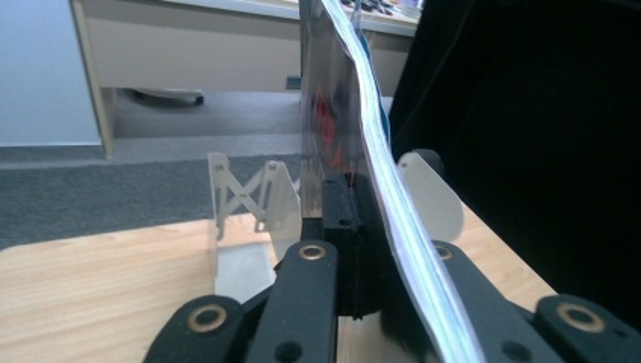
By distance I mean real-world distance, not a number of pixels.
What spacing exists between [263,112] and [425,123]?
104.1cm

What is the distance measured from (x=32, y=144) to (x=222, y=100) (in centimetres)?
106.4

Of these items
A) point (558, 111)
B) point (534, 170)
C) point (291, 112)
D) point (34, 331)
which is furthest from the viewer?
point (291, 112)

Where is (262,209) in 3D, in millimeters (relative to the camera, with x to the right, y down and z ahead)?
(-82, 41, 472)

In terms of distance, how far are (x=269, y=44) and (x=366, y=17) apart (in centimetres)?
48.8

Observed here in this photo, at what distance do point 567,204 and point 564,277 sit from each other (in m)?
0.27

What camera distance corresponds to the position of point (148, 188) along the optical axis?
4.644 ft

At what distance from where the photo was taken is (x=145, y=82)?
136.1cm

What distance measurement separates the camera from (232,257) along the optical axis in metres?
0.48

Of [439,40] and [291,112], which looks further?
[291,112]

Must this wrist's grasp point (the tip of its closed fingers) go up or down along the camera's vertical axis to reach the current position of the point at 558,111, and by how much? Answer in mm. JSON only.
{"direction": "up", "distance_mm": 264}

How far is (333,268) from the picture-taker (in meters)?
0.07

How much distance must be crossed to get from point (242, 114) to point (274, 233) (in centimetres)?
172.6

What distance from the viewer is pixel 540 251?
50.09 inches

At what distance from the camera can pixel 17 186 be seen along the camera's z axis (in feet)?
4.14

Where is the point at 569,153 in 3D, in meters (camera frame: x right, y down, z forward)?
(0.892, -0.098, 1.160)

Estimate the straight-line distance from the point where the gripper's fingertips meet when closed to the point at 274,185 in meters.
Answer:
0.34

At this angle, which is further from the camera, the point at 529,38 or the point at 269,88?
the point at 269,88

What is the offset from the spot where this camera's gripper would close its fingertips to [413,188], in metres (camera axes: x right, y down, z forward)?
(0.134, 0.005, 0.394)

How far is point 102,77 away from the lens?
128.4 centimetres

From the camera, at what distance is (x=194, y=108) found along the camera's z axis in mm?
2012

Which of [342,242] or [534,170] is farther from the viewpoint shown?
[534,170]

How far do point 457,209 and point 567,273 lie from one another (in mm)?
1075

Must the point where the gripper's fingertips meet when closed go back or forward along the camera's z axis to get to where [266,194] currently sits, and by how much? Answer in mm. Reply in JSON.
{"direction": "forward", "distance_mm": 342}

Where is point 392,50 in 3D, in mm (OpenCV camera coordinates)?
(386, -692, 1737)

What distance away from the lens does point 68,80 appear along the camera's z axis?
4.004ft

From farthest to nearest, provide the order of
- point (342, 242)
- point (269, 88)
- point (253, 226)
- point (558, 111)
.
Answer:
point (269, 88), point (558, 111), point (253, 226), point (342, 242)
